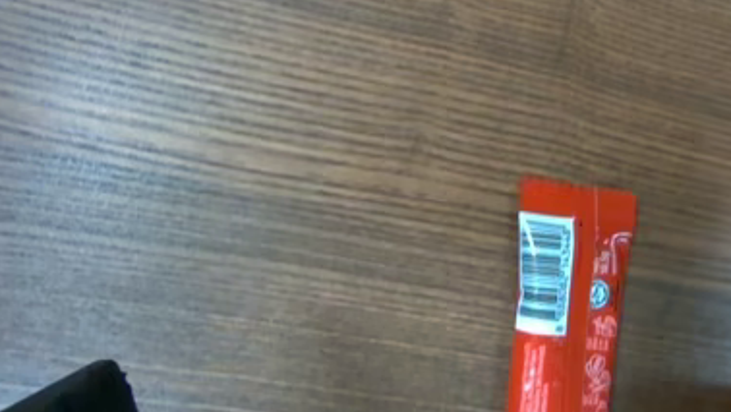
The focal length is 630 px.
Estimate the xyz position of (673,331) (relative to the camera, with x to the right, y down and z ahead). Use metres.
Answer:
(0.092, 0.038, 0.178)

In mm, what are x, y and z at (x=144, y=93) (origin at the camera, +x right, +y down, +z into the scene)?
(-57, -29, 170)

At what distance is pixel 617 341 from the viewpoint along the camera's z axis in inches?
7.01

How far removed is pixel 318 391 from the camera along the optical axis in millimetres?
176

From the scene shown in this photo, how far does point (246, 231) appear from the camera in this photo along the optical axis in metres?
0.173

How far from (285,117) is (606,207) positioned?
9.3cm

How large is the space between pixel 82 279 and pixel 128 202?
23mm

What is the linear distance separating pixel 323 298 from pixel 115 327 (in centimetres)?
5.3

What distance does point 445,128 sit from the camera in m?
0.173

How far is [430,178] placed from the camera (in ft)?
0.571

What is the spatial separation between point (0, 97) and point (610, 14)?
0.165 meters

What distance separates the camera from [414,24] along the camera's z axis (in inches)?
6.76

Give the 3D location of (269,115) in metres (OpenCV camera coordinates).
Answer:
(-0.025, -0.024, 0.172)

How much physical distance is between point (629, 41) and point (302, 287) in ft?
0.383

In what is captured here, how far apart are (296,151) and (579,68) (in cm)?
8.3

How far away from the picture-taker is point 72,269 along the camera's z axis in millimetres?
172

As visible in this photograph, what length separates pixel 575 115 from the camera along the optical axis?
174 millimetres

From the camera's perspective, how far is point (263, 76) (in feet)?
0.562
